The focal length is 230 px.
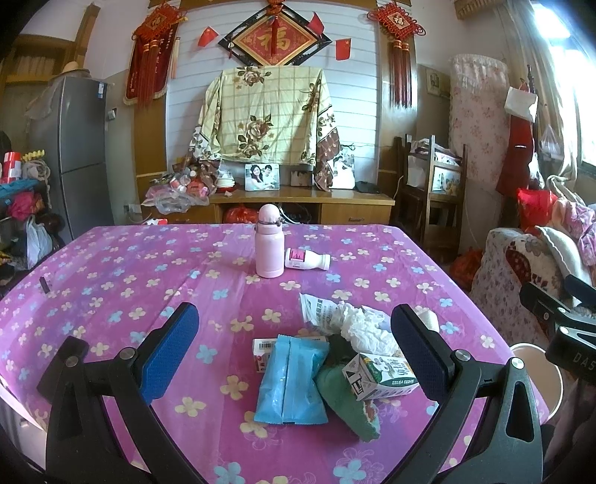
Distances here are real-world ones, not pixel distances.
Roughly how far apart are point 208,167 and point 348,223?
3.455ft

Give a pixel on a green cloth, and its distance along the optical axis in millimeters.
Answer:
(347, 402), 201 millimeters

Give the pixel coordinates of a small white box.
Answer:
[261,352]

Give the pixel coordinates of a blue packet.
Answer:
(291, 380)

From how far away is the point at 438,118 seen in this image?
5.183 ft

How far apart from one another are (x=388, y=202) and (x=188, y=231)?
132.6cm

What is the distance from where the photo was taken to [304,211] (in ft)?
5.311

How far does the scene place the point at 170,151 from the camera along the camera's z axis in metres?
1.539

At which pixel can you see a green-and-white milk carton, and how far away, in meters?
(384, 376), 0.189 meters

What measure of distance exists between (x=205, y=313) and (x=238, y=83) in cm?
159.4

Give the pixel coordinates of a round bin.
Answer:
(540, 376)

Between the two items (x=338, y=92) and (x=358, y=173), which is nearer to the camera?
(x=338, y=92)

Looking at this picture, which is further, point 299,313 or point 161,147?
point 161,147

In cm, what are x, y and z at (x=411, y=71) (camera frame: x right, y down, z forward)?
(94.9, -141.6, 133.4)

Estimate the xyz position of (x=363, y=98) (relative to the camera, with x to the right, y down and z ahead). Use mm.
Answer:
(525, -1139, 1515)

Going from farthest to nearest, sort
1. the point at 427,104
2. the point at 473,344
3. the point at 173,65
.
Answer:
the point at 427,104 > the point at 173,65 > the point at 473,344

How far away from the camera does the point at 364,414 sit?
0.600 ft

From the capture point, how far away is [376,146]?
1.694m

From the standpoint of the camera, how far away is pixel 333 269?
21.92 inches

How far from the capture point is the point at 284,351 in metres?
0.254

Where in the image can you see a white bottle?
[307, 259]

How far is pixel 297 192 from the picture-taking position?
5.209ft

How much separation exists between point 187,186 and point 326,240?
1.105m
